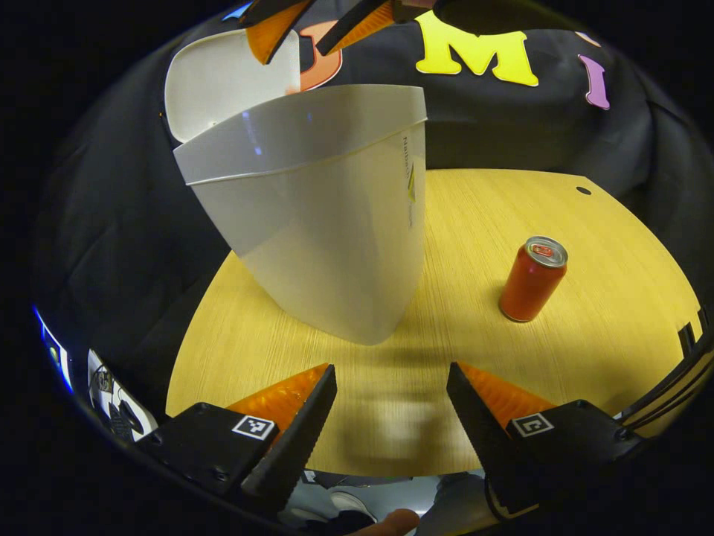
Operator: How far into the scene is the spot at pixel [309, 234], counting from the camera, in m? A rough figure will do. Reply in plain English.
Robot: The camera is separated from the spot at pixel [309, 234] by 0.15 meters.
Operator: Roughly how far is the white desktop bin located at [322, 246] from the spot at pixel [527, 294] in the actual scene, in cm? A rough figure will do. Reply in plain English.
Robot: Taking depth into account, the white desktop bin located at [322, 246] and the spot at pixel [527, 294] are 22 centimeters apart.
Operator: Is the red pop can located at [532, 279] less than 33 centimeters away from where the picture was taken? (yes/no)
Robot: yes
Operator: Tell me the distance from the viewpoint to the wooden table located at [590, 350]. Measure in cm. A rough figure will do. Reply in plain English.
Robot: The camera is separated from the wooden table located at [590, 350] by 17 centimeters.
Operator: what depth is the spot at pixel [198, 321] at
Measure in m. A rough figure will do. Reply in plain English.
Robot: From the viewpoint of this photo, the spot at pixel [198, 321] is 0.34 meters away.
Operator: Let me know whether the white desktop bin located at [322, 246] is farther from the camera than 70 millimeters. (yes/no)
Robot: yes
